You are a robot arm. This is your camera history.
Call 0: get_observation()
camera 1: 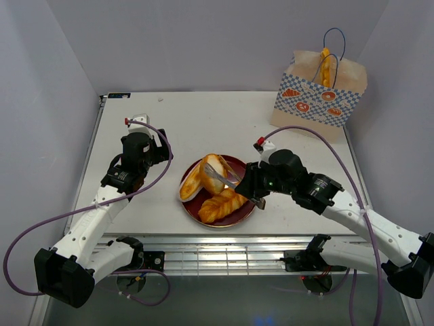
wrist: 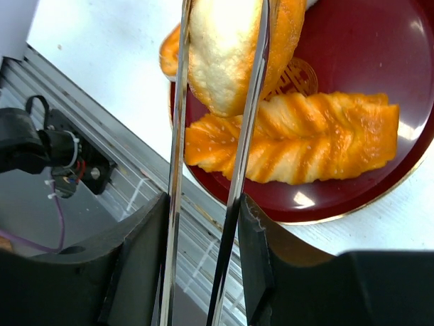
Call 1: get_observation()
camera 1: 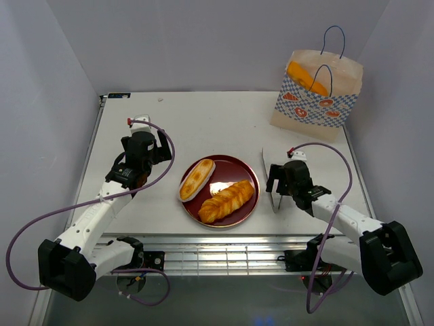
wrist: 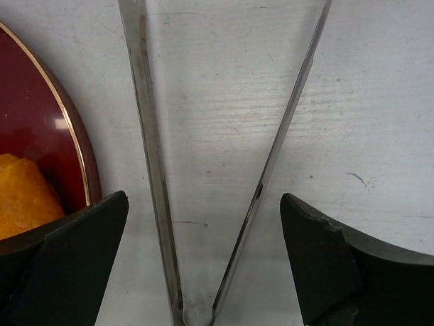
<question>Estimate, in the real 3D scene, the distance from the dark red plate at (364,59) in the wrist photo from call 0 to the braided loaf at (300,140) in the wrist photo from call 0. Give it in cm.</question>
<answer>10.6 cm</answer>
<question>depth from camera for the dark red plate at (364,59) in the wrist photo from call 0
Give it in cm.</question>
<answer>28.6 cm</answer>
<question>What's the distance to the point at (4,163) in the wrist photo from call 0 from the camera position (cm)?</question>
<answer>38.1 cm</answer>
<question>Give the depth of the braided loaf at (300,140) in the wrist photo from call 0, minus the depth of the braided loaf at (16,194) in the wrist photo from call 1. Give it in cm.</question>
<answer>12.7 cm</answer>
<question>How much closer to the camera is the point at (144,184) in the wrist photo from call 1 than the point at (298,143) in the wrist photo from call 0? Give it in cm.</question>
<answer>9.8 cm</answer>
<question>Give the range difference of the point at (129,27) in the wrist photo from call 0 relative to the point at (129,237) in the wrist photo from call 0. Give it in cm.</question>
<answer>35.3 cm</answer>
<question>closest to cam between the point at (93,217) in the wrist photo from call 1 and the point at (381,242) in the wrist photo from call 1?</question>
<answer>The point at (381,242) in the wrist photo from call 1</answer>
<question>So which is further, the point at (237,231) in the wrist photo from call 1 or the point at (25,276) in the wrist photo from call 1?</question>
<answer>The point at (237,231) in the wrist photo from call 1</answer>
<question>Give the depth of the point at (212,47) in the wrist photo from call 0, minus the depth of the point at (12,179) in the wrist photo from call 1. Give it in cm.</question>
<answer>3.5 cm</answer>
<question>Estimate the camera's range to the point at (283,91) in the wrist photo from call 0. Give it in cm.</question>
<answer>32.4 cm</answer>
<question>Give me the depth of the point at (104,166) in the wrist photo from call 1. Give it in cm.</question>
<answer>19.1 cm</answer>
